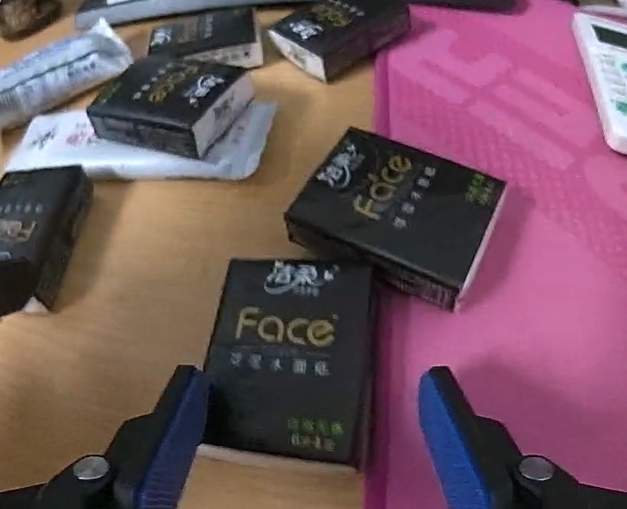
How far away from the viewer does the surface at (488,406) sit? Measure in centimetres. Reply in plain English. About 13.2 cm.
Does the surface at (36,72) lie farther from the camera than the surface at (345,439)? yes
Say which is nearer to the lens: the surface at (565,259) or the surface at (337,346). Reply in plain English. That's the surface at (337,346).
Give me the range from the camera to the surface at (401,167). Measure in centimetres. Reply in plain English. The surface at (401,167) sits about 15.6 cm away.
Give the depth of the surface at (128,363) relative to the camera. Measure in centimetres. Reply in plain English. It's 15.3 cm away.
